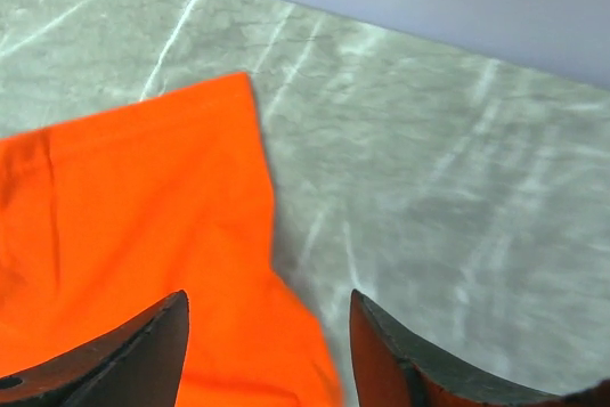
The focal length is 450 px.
Depth-wise, along the approach, the orange cloth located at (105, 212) lies in front of the fingers by 3.2 in.
Horizontally, the orange cloth is offset from the gripper to the left.
